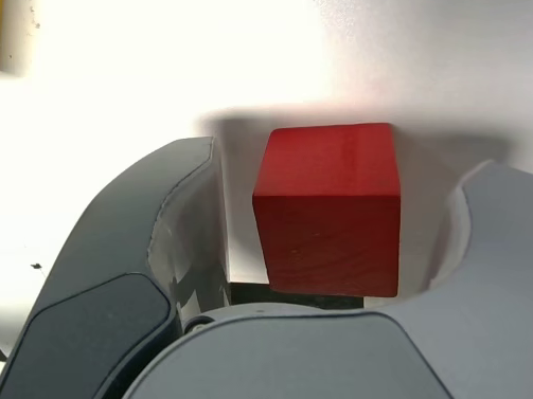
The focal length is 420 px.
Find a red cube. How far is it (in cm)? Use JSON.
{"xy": [333, 209], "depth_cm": 11.4}
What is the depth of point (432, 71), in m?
0.12
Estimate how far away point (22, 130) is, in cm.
18.1
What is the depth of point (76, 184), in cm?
19.2
